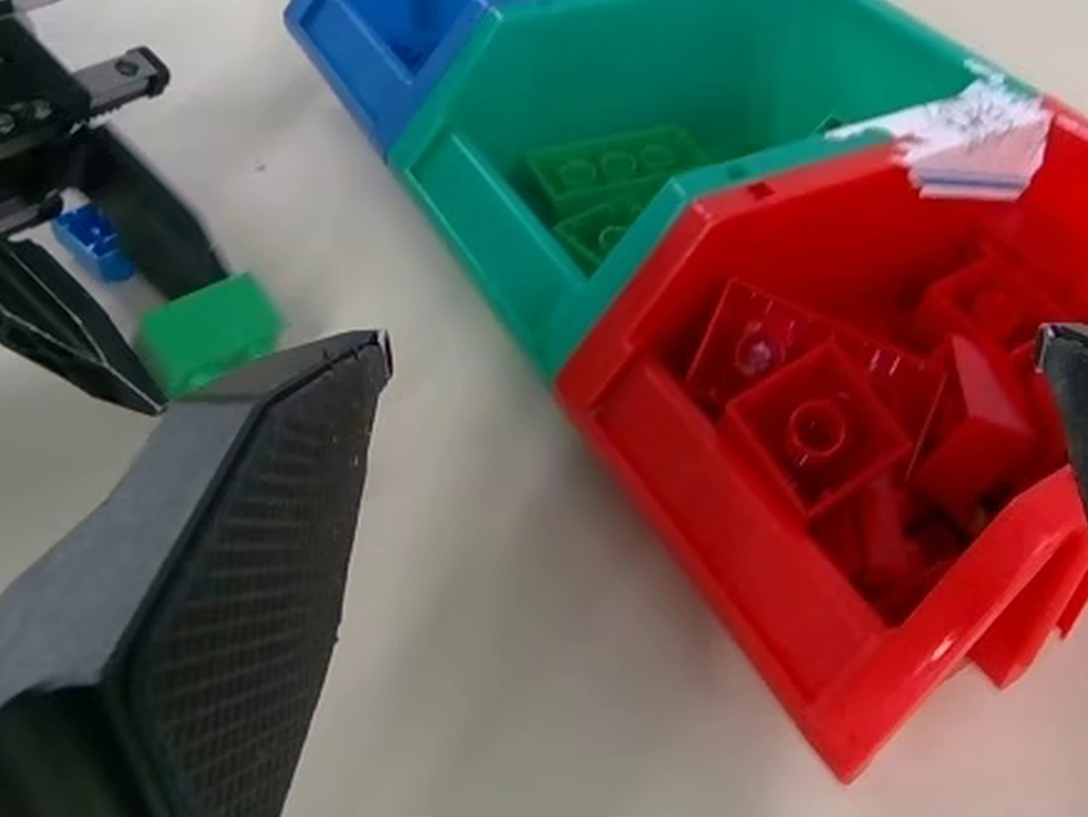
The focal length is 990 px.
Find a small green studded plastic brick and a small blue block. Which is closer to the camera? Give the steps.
Small green studded plastic brick: at (224, 326), depth ≈ 26.6 cm
Small blue block: at (85, 232), depth ≈ 30.1 cm
Comparison: 26.6 < 30.1
Closer: small green studded plastic brick
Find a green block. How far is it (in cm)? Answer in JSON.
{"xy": [753, 58], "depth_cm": 38.1}
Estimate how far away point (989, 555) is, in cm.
18.7
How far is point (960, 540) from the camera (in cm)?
24.3
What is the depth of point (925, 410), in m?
0.251
